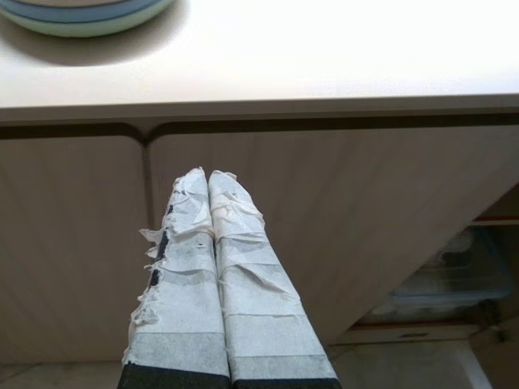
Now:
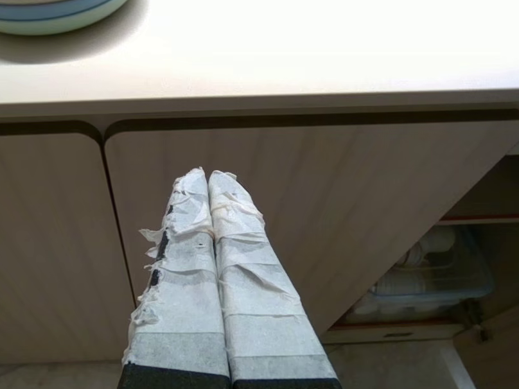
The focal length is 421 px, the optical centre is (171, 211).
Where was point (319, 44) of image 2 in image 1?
[362, 47]
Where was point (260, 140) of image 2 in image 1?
[303, 143]
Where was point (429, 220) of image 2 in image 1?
[461, 222]
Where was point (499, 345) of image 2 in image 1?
[518, 346]
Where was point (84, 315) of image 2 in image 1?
[106, 315]
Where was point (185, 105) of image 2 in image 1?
[233, 108]
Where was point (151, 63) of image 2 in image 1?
[197, 66]
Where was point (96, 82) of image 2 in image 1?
[143, 85]
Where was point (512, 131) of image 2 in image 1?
out of view
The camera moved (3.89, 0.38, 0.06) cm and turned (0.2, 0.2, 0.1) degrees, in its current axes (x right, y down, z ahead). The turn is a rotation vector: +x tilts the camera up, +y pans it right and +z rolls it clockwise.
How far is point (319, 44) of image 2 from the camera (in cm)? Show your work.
Same point in image 1: (362, 47)
Lens distortion: small
With the camera's turn undone = (362, 47) rotated by (-0.2, -0.2, -0.1) degrees = (360, 49)
Disparity in x = 360 - 319 = 41 px
Pixels from centre = 360 - 171 = 189 px
Depth = (focal length * move right - pixels from centre * move ahead) / disparity = (421 * 3.89 - 189 * 0.06) / 41 = (1637.69 - 11.34) / 41 = 1626.35 / 41 = 39.7 cm
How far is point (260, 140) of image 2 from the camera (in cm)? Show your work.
Same point in image 1: (303, 143)
Lens distortion: small
With the camera's turn undone = (303, 143) rotated by (-0.2, -0.2, -0.1) degrees = (301, 144)
Disparity in x = 301 - 260 = 41 px
Pixels from centre = 301 - 171 = 130 px
Depth = (focal length * move right - pixels from centre * move ahead) / disparity = (421 * 3.89 - 130 * 0.06) / 41 = (1637.69 - 7.8) / 41 = 1629.89 / 41 = 39.8 cm
